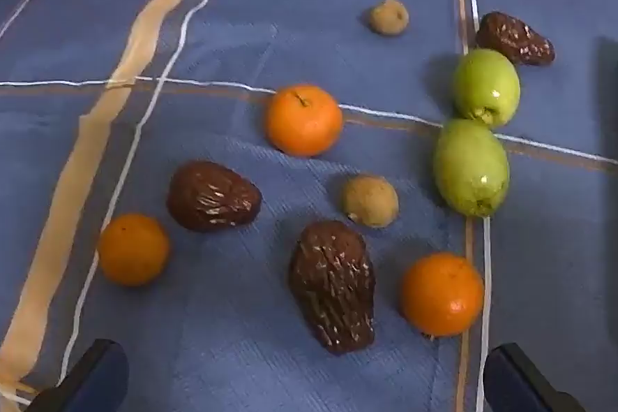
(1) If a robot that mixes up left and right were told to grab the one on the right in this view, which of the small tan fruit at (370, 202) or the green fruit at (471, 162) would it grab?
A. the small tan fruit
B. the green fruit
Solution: A. the small tan fruit
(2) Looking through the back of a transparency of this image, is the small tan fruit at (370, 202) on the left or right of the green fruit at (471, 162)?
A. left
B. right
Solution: B. right
